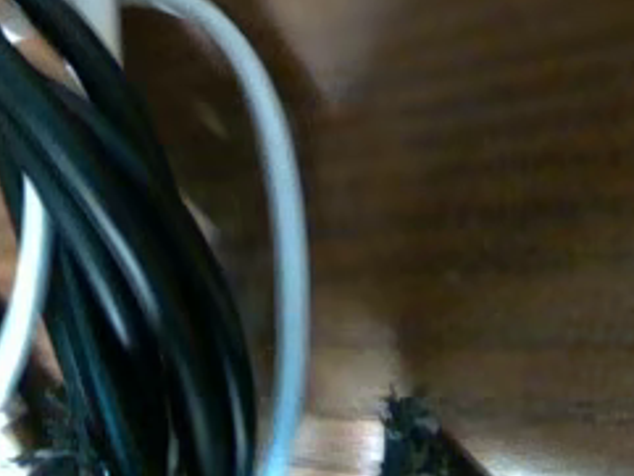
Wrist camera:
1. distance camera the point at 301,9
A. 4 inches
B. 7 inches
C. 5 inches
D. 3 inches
A.
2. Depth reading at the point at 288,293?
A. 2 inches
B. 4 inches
B.
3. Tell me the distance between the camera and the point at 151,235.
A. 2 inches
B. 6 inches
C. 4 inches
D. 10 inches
C.
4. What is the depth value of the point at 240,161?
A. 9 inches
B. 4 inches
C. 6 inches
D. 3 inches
B.
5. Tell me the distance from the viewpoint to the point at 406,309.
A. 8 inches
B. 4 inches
B.
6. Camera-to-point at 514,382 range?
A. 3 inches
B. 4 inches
B.
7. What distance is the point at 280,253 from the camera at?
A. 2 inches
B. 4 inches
B.
